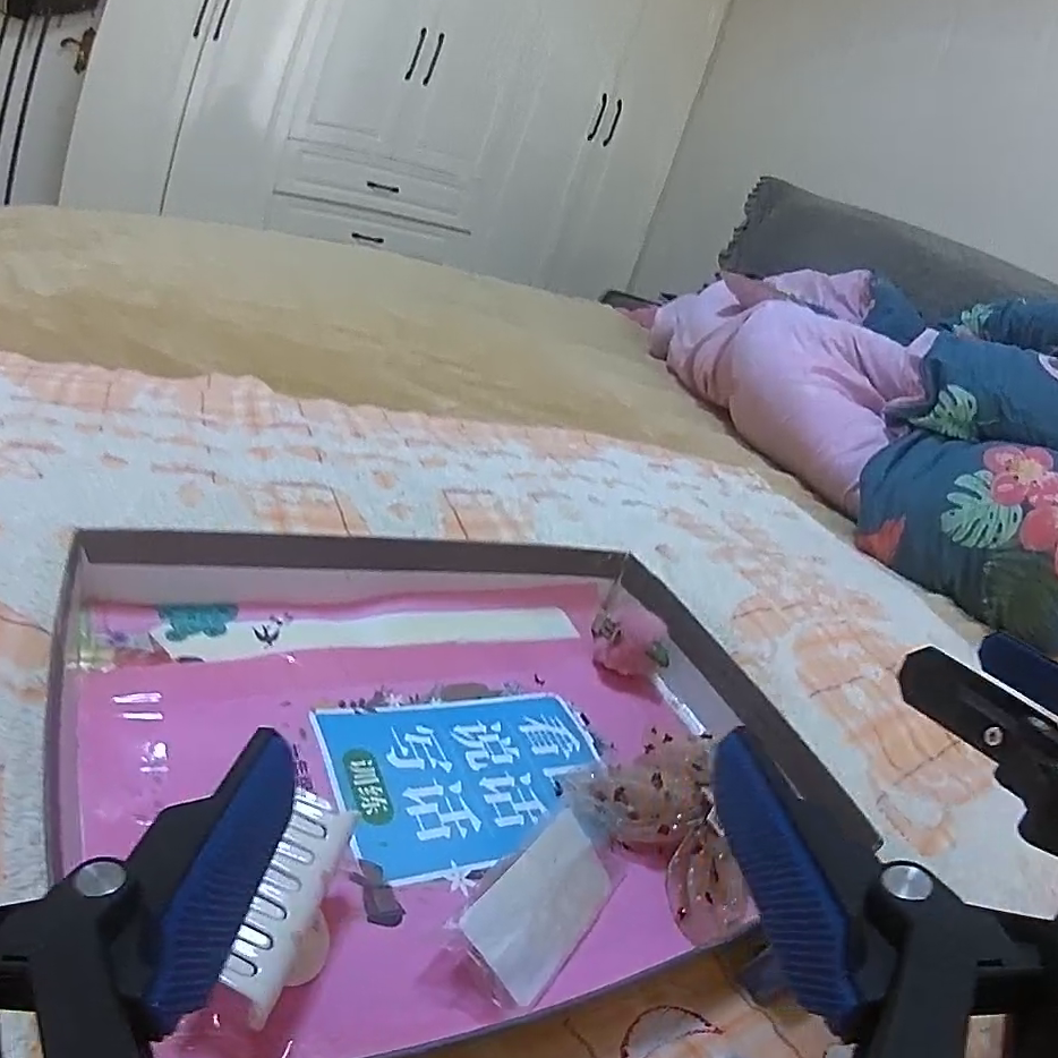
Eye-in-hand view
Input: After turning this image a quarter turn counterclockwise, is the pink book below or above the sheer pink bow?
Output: Below
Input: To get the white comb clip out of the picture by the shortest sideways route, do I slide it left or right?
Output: Left
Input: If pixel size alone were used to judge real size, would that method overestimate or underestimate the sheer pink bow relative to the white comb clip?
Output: Underestimate
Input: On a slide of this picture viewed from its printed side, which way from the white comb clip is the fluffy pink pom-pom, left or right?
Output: Right
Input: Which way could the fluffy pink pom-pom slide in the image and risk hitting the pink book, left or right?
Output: Left
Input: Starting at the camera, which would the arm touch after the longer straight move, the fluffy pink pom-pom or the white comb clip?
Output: The fluffy pink pom-pom
